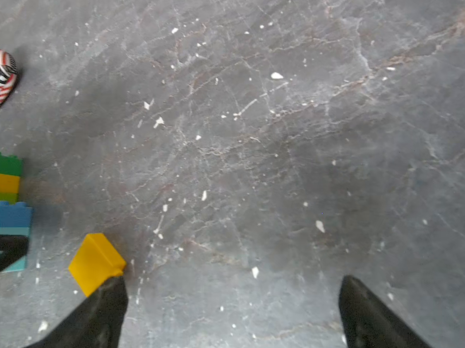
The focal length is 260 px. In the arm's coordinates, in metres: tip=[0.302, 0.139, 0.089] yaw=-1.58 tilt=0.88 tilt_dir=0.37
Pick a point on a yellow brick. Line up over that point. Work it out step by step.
Yellow brick: pixel (98, 263)
Where the gripper would land: (287, 268)
Gap right in the picture ≈ -0.148 m
Gap up in the picture ≈ -0.001 m
Picture right, in the arm's axes = (cos(yaw), sin(yaw)) = (cos(-1.58), sin(-1.58)) = (-0.009, -1.000)
Picture up, in the arm's axes = (-sin(yaw), cos(yaw)) = (1.000, -0.009)
Move = gap right × picture right + gap up × picture up = -0.148 × (-0.009, -1.000) + (-0.001) × (1.000, -0.009) = (0.000, 0.148) m
Goal = tip + move = (0.302, 0.139) + (0.000, 0.148) = (0.302, 0.287) m
Length of the move = √(0.000² + 0.148²) = 0.148 m
Lined up before the move (within 0.02 m)? 0.148 ≥ 0.02, so no
